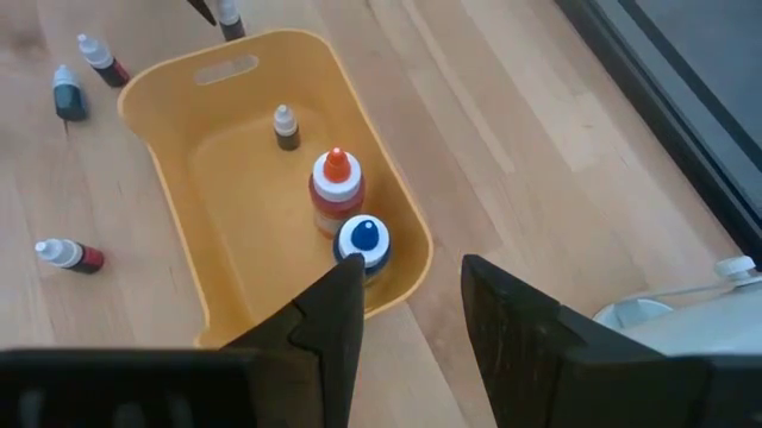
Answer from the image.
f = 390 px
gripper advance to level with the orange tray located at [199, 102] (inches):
8.0
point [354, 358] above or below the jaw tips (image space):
below
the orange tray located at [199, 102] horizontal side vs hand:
left
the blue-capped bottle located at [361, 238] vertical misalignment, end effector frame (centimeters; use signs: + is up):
-2.9
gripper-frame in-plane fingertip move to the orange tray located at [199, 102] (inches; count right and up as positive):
[-5.8, 1.3]
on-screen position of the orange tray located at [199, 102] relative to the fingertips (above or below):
above
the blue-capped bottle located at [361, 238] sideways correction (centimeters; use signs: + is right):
-2.2
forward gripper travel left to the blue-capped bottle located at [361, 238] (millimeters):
95
